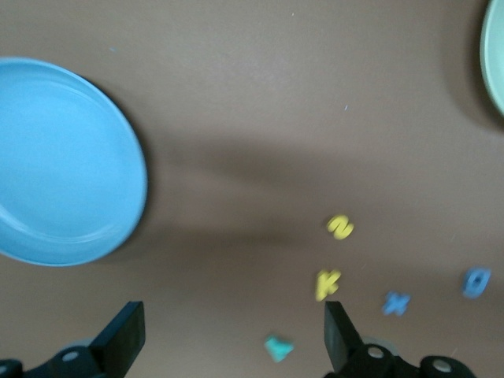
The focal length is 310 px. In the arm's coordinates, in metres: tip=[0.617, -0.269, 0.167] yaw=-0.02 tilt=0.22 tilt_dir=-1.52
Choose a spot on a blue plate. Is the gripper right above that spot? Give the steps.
Blue plate: at (74, 173)
Where the gripper would land: (241, 201)
Error right in the image ≈ -0.167 m
Error up in the image ≈ 0.039 m
Image right, in the arm's axes = (cos(yaw), sin(yaw)) = (cos(-0.02), sin(-0.02)) = (1.000, -0.020)
Image up, in the arm's axes = (-sin(yaw), cos(yaw)) = (0.020, 1.000)
Move = error right * image right + error up * image up = -0.167 * (1.000, -0.020) + 0.039 * (0.020, 1.000) = (-0.166, 0.042) m
Target = tip + move = (0.617, -0.269) + (-0.166, 0.042) = (0.451, -0.227) m
Length of the move = sqrt((-0.166)^2 + 0.042^2) = 0.171 m
Lined up (within 0.02 m)? 0.171 >= 0.02, so no
